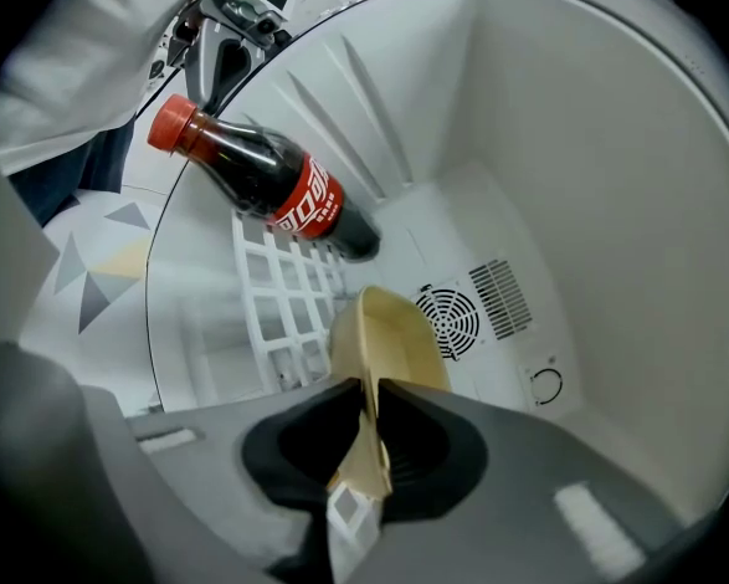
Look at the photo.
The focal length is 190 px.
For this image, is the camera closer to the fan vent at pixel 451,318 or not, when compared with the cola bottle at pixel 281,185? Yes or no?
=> no
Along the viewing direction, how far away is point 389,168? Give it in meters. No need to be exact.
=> 0.18
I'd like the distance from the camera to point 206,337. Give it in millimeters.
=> 202
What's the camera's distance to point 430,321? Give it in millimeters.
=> 219
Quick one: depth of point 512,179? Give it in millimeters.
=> 154
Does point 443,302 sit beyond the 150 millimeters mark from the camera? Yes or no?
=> yes
